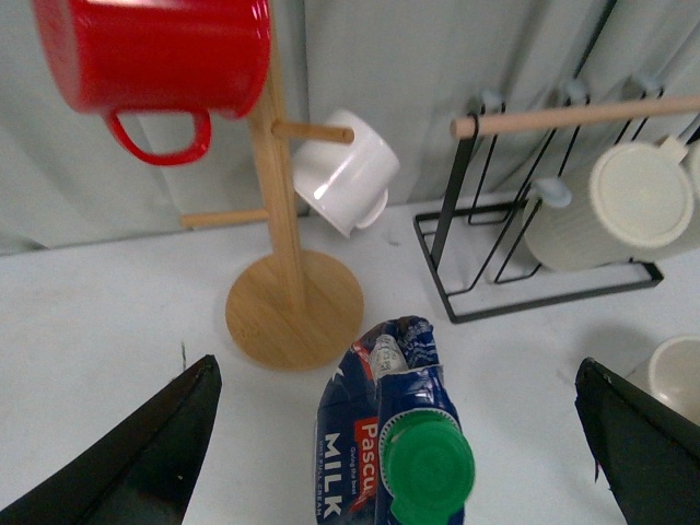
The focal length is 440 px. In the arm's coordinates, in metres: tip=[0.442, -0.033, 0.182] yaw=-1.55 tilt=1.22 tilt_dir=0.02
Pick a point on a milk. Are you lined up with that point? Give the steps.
Milk: pixel (383, 439)
Spot straight below the gripper: (359, 490)
Error right in the picture ~ 0.005 m
Error up in the picture ~ 0.002 m
Picture right, in the arm's axes = (cos(yaw), sin(yaw)) = (cos(-1.55), sin(-1.55)) = (0.021, -1.000)
Picture up, in the arm's axes = (-sin(yaw), cos(yaw)) = (1.000, 0.021)
Move = error right * picture right + error up * picture up = 0.005 * (0.021, -1.000) + 0.002 * (1.000, 0.021) = (0.002, -0.005) m
New position = tip + move = (0.442, -0.033) + (0.002, -0.005) = (0.444, -0.038) m
Distance to move = sqrt(0.002**2 + (-0.005)**2) = 0.005 m
Lined up (within 0.02 m)? 0.005 < 0.02, so yes
